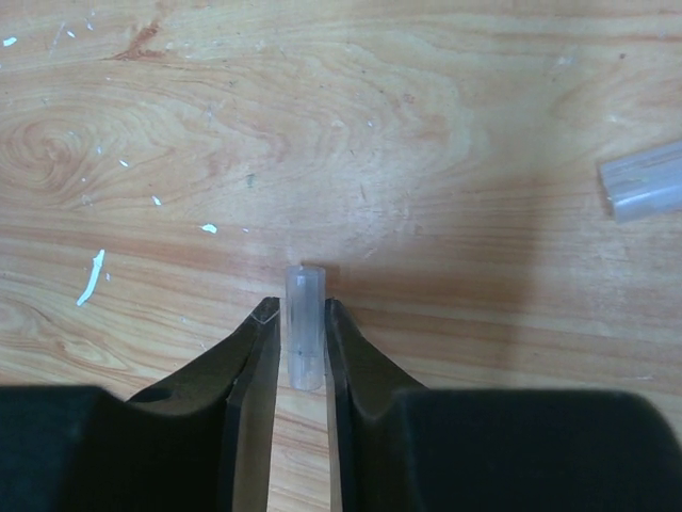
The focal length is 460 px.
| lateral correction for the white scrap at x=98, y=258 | left |
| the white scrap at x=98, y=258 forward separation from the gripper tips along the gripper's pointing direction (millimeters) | 43 |
